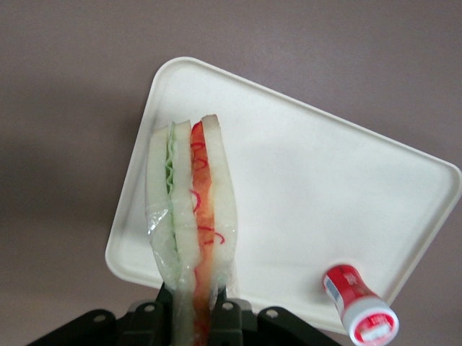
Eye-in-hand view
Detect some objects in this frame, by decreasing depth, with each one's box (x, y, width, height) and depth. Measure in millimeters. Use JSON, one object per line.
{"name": "white tray", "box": [106, 58, 355, 275], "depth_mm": 330}
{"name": "red bottle", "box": [323, 265, 76, 81], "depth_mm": 297}

